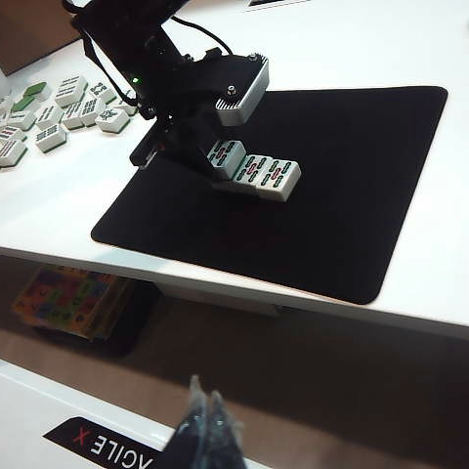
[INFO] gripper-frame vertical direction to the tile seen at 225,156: down
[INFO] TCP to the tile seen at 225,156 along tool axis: 40 centimeters
